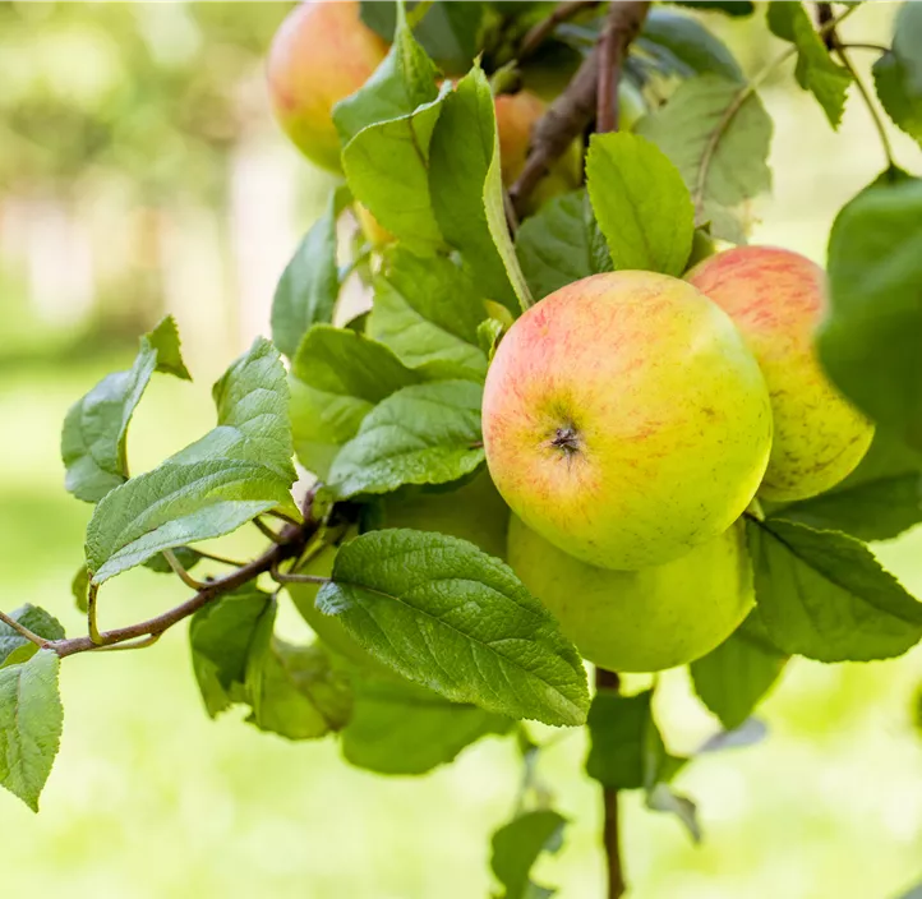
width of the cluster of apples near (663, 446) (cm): 10.8
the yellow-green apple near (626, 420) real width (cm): 7.2
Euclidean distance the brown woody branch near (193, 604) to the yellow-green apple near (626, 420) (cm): 13.2
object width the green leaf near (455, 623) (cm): 3.6
